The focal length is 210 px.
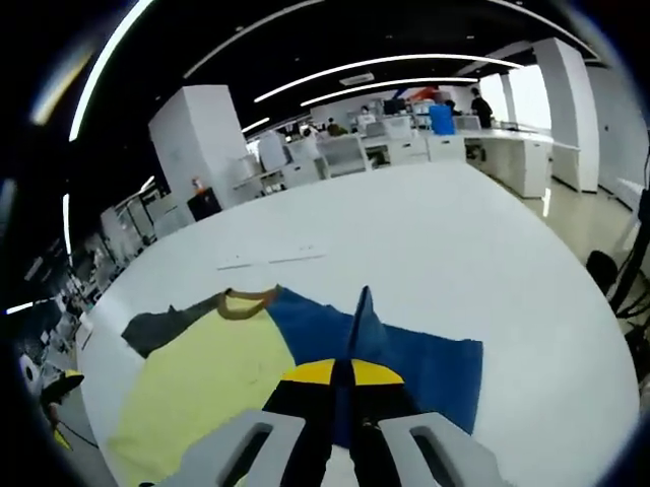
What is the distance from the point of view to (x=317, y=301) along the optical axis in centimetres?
29.2

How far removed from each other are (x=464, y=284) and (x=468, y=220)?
180 mm

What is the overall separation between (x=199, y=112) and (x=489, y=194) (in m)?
3.19

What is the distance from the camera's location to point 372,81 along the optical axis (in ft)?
15.10

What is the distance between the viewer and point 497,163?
2.12 meters

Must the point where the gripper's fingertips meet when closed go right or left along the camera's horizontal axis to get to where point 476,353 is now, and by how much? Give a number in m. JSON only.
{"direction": "right", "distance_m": 0.121}

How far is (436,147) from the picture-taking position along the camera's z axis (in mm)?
1722

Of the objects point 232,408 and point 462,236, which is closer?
point 232,408

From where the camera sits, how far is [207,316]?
325mm

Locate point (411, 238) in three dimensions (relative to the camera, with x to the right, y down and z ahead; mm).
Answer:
(130, -37, 356)

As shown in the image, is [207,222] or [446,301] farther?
[207,222]

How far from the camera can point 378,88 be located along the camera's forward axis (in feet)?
15.91

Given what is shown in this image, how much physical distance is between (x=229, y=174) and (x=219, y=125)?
2.600ft

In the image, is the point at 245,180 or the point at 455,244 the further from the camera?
the point at 245,180

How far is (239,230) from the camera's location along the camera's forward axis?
0.69 metres

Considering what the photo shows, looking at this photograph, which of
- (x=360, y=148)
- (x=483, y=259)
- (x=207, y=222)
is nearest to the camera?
(x=483, y=259)

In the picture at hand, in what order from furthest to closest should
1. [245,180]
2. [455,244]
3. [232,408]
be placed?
[245,180] > [455,244] > [232,408]

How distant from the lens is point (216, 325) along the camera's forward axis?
0.30 m

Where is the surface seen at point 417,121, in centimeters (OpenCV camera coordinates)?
(219.8, -376.7, 463.9)

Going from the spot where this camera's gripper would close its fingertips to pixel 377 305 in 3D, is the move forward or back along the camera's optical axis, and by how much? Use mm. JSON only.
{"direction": "forward", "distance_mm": 128}

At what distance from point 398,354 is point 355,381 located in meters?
0.13

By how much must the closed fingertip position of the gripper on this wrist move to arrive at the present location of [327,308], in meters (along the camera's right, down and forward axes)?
(-0.023, 0.007, 0.144)

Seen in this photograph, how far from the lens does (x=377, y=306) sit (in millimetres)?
255

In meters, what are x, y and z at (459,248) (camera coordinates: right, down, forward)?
(0.192, -0.019, 0.298)

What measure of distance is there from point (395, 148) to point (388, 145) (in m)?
0.07

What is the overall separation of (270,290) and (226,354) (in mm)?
129

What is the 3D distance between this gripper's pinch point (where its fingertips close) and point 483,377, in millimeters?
131
